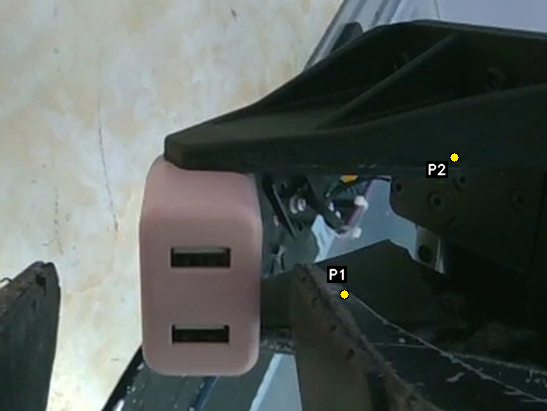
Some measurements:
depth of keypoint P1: 126 millimeters.
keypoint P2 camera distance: 149 millimeters.
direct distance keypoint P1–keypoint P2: 43 millimeters.
